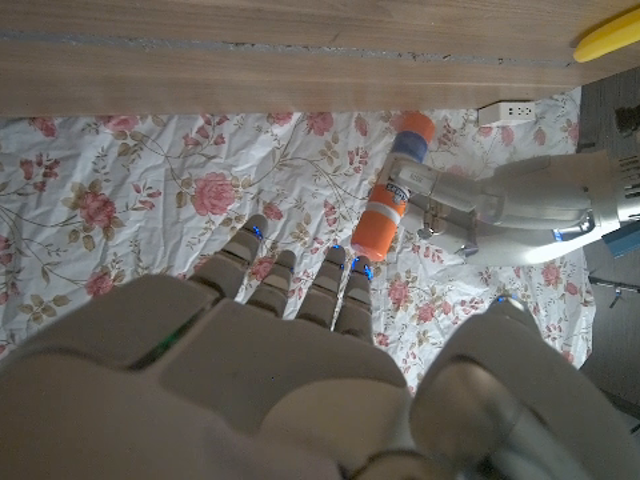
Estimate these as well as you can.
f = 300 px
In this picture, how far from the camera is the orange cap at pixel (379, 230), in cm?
20.2 cm
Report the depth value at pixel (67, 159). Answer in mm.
546 mm
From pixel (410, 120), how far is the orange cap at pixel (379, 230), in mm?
84 mm
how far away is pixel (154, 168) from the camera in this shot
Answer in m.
0.584 m
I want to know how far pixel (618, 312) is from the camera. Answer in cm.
157.7 cm
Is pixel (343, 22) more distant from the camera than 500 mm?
no
